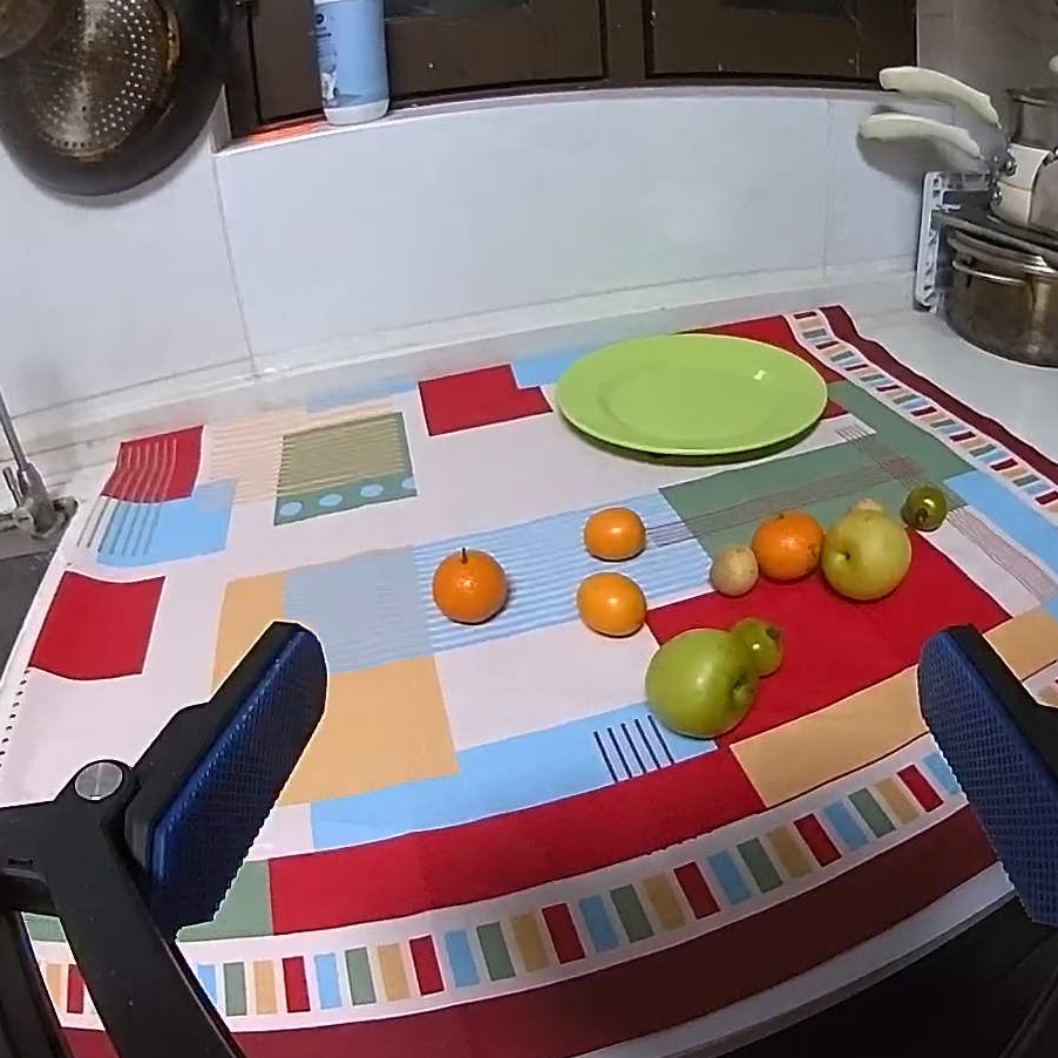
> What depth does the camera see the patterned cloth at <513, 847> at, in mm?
256
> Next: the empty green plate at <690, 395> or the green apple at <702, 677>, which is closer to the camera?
green apple
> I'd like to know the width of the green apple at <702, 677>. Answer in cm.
4.7
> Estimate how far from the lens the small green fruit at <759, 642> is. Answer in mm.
330
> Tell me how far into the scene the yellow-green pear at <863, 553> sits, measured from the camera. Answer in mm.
360
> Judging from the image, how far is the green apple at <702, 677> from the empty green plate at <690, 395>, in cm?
34.3
